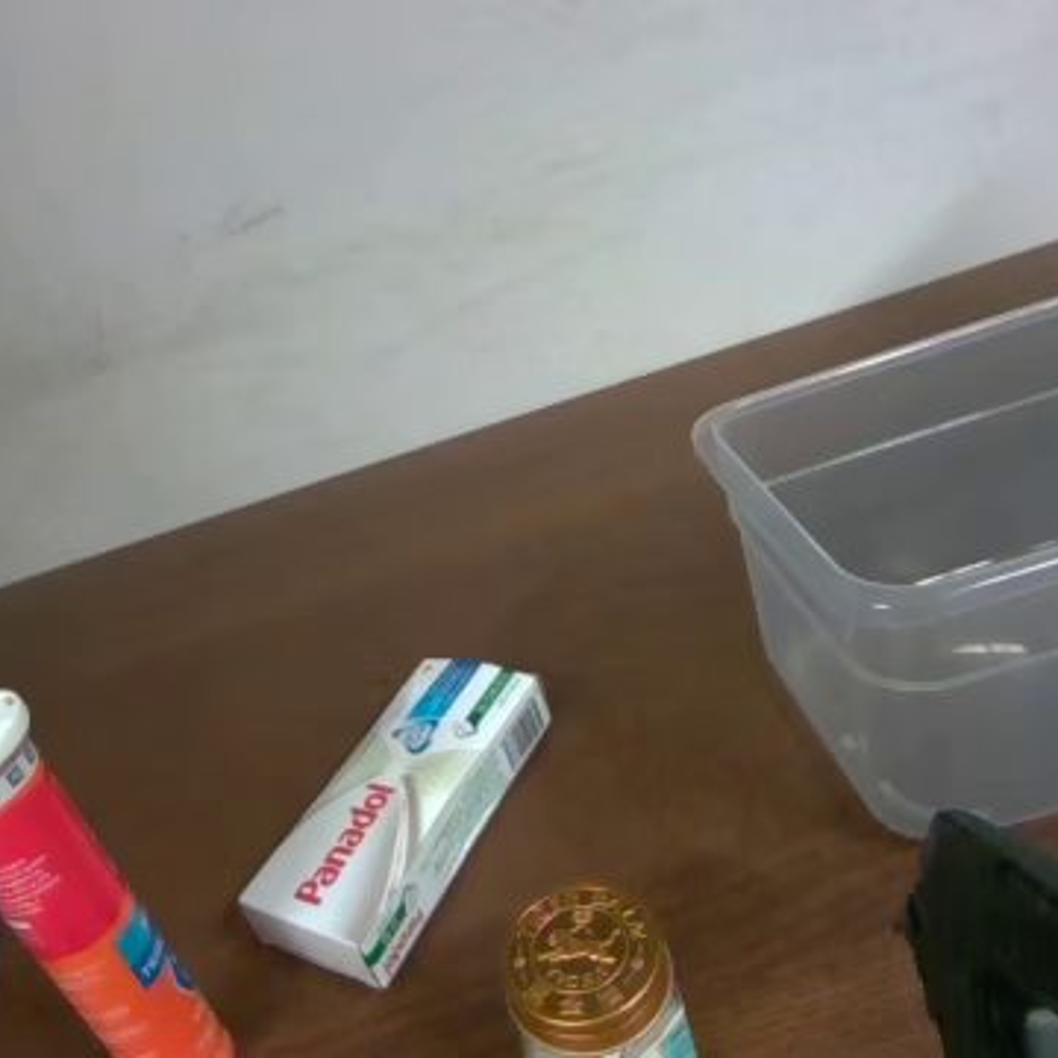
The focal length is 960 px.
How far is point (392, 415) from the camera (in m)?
0.614
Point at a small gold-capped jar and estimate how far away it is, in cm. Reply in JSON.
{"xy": [592, 994], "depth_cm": 20.6}
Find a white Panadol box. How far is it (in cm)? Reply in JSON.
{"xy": [345, 894], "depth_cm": 28.7}
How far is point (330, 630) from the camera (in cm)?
46.8
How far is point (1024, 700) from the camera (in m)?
0.243
